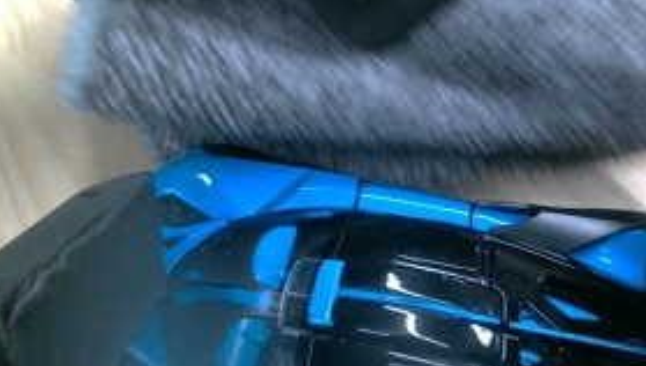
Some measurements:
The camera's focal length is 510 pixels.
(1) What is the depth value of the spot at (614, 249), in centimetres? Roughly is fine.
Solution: 9
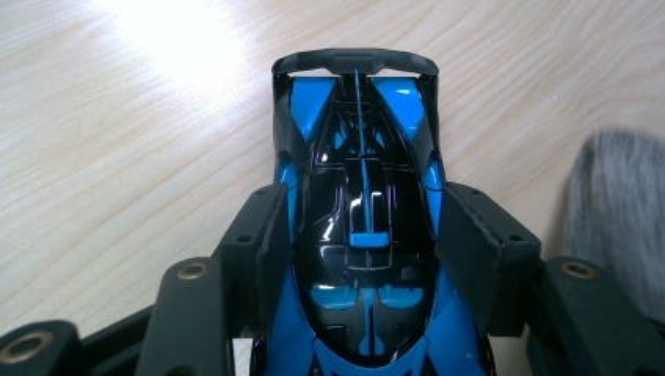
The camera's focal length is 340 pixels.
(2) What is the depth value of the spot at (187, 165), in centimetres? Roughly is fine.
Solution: 15
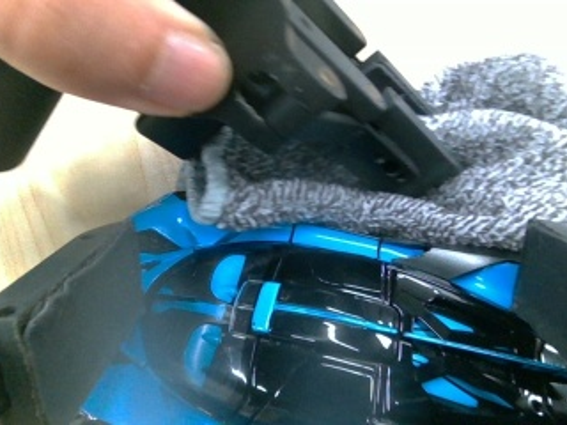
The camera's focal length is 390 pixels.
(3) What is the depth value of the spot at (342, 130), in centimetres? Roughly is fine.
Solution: 9
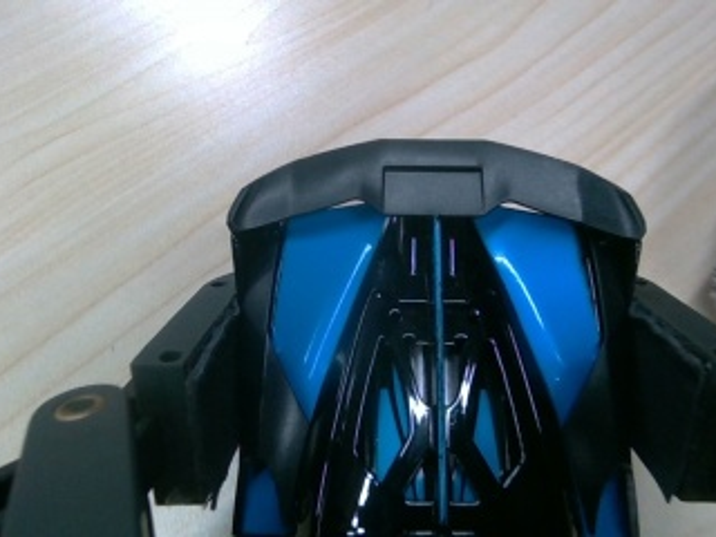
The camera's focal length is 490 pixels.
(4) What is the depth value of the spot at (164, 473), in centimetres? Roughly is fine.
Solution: 7
